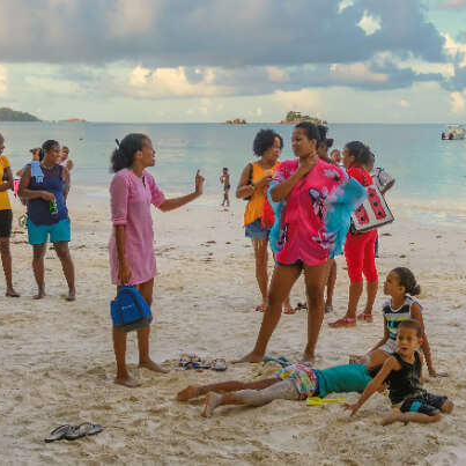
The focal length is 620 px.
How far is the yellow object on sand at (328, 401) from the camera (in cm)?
426.2
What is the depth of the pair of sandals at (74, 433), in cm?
374.9
